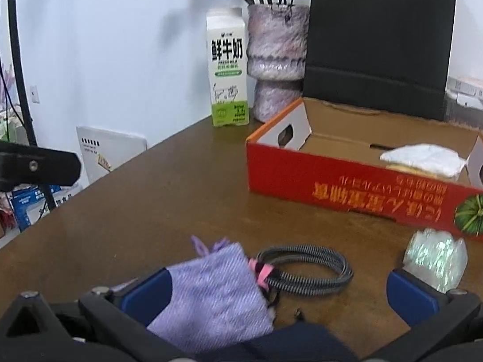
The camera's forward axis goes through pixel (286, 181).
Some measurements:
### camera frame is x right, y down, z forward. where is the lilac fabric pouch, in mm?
[-43, 71, 209]

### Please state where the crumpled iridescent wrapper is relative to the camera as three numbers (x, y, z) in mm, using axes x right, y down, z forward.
[133, 54, 257]

